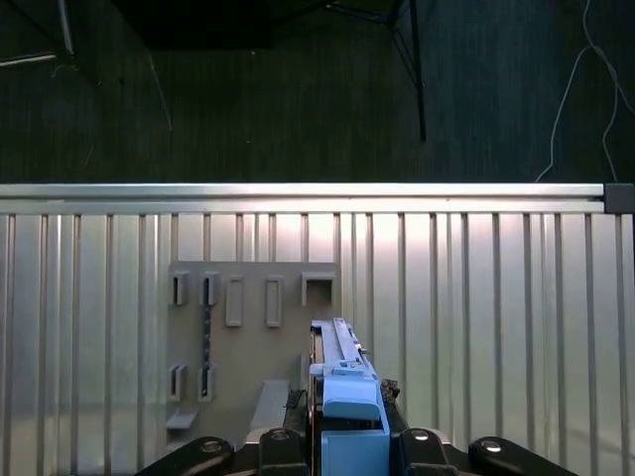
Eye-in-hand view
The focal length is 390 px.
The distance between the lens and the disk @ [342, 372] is 14.4cm.
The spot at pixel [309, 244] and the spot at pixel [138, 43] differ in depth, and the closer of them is the spot at pixel [309, 244].
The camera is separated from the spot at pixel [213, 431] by 46.4cm.
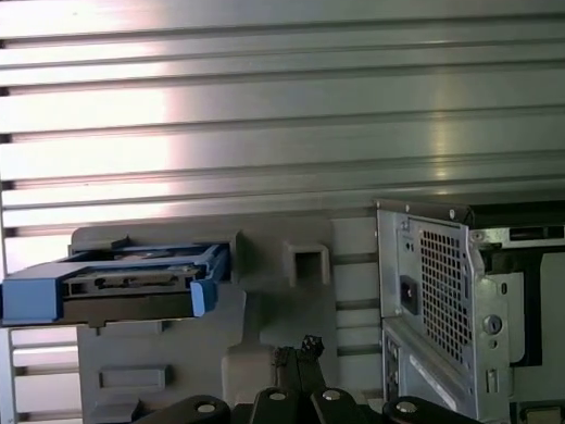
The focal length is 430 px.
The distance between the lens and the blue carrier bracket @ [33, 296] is 20.4cm.
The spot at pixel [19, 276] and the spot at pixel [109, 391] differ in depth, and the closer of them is the spot at pixel [19, 276].
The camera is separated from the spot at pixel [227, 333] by 36.3cm.
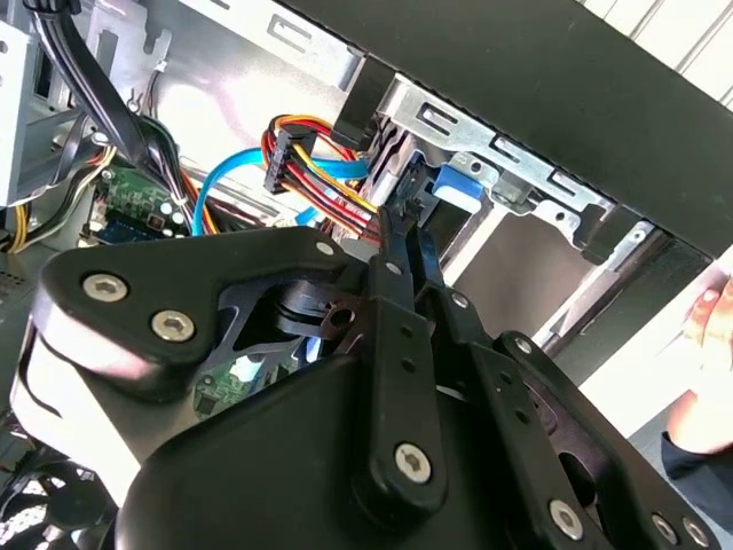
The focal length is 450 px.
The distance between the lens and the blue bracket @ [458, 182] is 15.1cm.
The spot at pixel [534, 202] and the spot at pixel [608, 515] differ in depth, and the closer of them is the spot at pixel [608, 515].
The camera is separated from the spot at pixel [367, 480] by 6.1cm.
